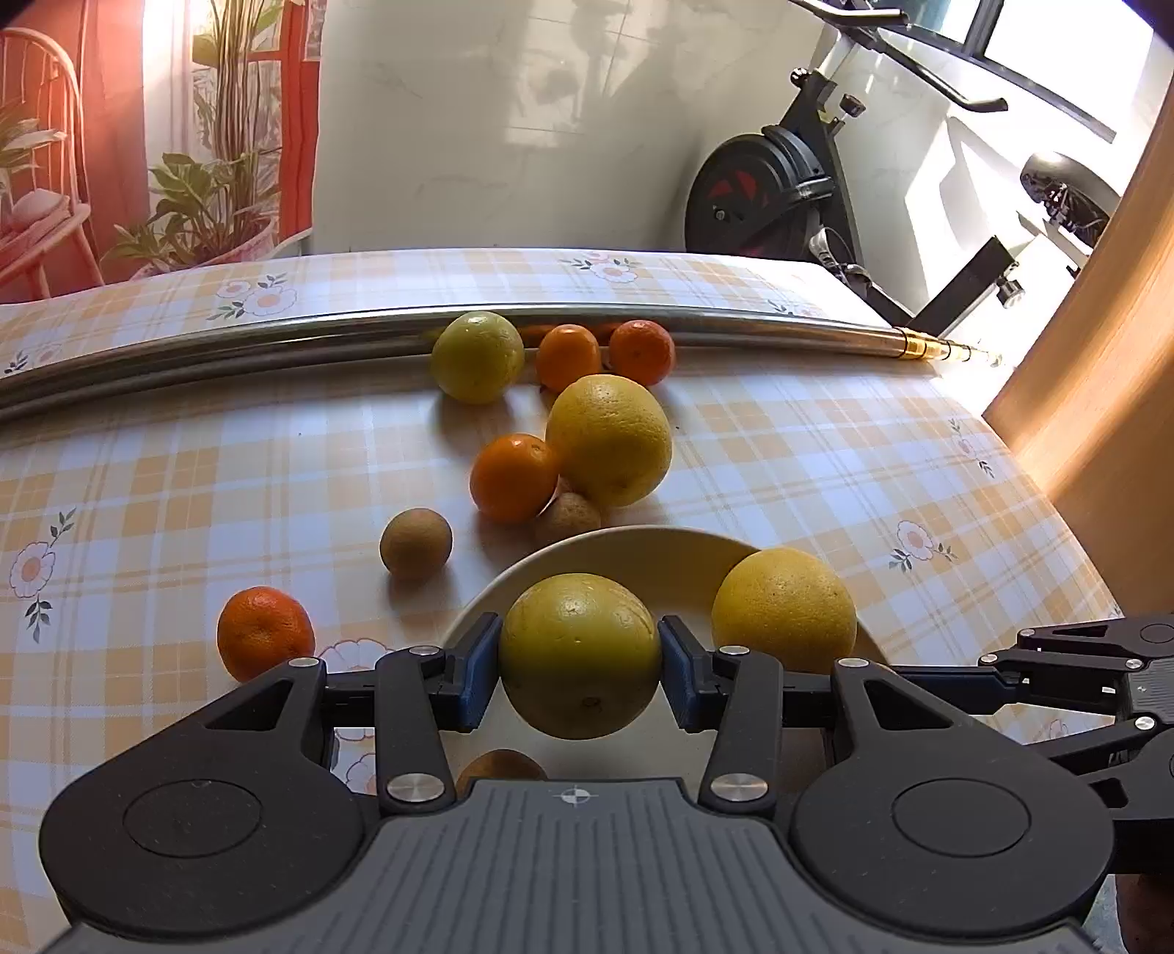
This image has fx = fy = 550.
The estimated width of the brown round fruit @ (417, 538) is 1.1 inches.
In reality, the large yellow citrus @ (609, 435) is 2.0 inches wide.
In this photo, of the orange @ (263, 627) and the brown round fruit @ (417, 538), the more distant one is the brown round fruit.
